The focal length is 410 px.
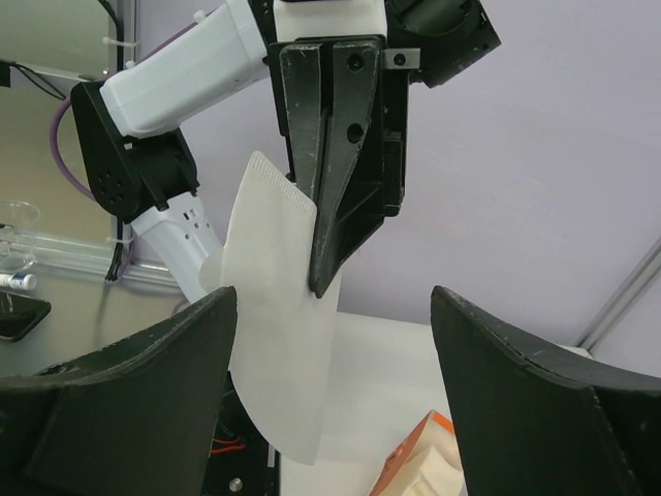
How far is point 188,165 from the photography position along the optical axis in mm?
425

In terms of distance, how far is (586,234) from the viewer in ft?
2.593

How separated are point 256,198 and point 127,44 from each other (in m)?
0.525

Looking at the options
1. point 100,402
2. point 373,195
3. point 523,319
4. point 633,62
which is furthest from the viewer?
point 523,319

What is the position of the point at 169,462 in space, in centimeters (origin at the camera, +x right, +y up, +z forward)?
(-3.7, -4.8, 9.1)

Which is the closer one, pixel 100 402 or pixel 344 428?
pixel 100 402

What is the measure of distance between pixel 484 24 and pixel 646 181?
0.681 metres

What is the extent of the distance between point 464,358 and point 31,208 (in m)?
0.753

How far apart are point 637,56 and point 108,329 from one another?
91.0 cm

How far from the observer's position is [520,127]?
66.9cm

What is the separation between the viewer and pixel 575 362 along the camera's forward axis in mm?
78

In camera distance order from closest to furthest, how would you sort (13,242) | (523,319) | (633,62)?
(633,62)
(13,242)
(523,319)

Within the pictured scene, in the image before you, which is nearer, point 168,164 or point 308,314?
point 308,314

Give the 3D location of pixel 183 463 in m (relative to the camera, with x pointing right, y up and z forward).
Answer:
(-0.037, -0.052, 0.098)

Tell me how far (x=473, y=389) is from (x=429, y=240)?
2.257 ft

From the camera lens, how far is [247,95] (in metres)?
0.609

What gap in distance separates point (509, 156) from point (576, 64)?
0.539 ft

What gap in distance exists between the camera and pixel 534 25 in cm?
58.7

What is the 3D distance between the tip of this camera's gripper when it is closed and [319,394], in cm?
8.2

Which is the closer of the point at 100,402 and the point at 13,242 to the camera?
the point at 100,402

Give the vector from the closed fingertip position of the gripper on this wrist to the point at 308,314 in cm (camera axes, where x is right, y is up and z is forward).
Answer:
(-1.2, -1.4, 4.3)

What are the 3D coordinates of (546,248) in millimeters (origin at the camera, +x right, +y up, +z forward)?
(423, 4, 802)

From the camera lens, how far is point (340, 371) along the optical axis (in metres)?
0.660

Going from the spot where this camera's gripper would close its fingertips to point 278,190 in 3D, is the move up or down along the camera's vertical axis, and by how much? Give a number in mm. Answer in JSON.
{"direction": "up", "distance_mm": 41}

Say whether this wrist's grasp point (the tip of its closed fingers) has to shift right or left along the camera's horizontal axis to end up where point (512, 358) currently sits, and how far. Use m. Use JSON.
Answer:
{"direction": "right", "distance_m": 0.037}

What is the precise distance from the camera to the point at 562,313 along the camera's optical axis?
0.897 meters

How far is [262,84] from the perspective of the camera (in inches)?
23.70
